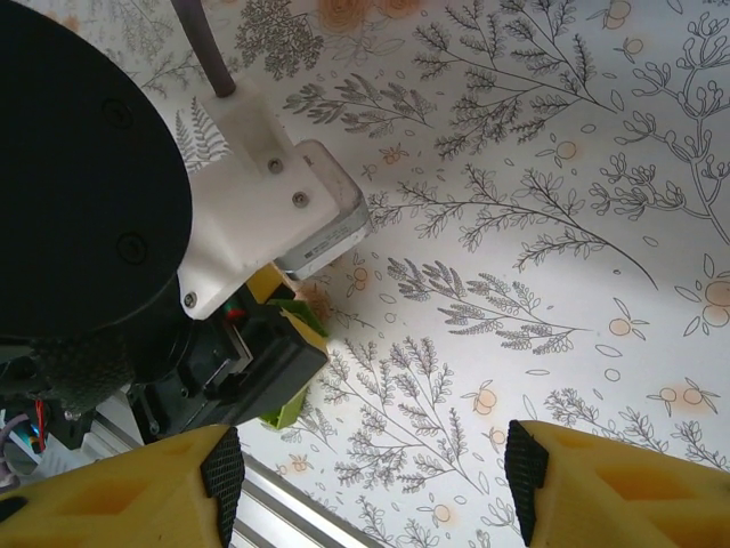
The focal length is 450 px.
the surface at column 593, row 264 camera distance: 0.213 m
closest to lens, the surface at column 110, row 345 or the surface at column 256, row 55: The surface at column 110, row 345
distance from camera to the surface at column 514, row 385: 0.228 m
